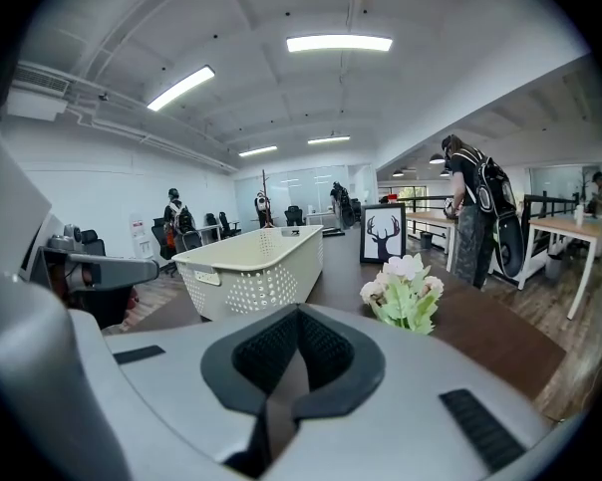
> between the spot at pixel (226, 282) and the spot at pixel (181, 306) which is further from camera
The spot at pixel (181, 306) is the farther one.
> Compute the depth of the spot at pixel (360, 175) in camera coordinates.
Estimated at 4.73m.
> How far does the spot at pixel (223, 230) sit from the spot at pixel (226, 282)?
That's roughly 5.02m.
> How much further from the camera does the spot at pixel (223, 230) appear to be than the spot at pixel (288, 91)?
Roughly 2.03m.
> Quick one: depth of the spot at pixel (210, 287)?
Looks like 0.23m.
> Where along the depth axis is the spot at pixel (288, 190), counting from the camera?
About 5.12m from the camera.
